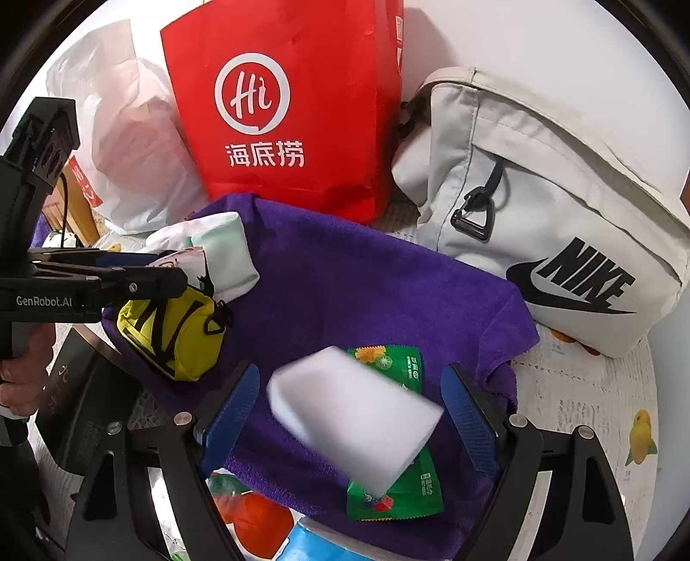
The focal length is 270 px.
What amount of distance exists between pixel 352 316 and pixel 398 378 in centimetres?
6.5

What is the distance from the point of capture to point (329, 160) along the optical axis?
0.217m

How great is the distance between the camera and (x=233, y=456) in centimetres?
12.0

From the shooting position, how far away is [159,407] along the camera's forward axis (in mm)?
165

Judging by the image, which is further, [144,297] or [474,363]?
[474,363]

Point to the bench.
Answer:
(604, 414)

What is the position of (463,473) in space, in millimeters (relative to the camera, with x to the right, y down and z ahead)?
(68, 108, 122)

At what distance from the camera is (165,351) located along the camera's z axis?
0.539 ft

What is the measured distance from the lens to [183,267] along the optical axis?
0.178 metres

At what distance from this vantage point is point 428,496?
11.6 centimetres

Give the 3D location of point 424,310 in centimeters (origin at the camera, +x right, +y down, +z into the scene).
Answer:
(6.1, 1.4, 21.3)

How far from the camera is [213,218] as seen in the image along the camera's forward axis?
23.8cm

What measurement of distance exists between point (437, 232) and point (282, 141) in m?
0.162

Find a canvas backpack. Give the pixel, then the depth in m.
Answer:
(539, 207), 0.144 m

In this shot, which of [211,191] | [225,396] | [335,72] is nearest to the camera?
[225,396]

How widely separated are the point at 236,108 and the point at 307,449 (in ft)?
0.958

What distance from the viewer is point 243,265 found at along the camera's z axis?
9.06 inches

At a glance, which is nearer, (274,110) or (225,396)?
(225,396)

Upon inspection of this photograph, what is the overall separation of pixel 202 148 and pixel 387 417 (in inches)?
12.58
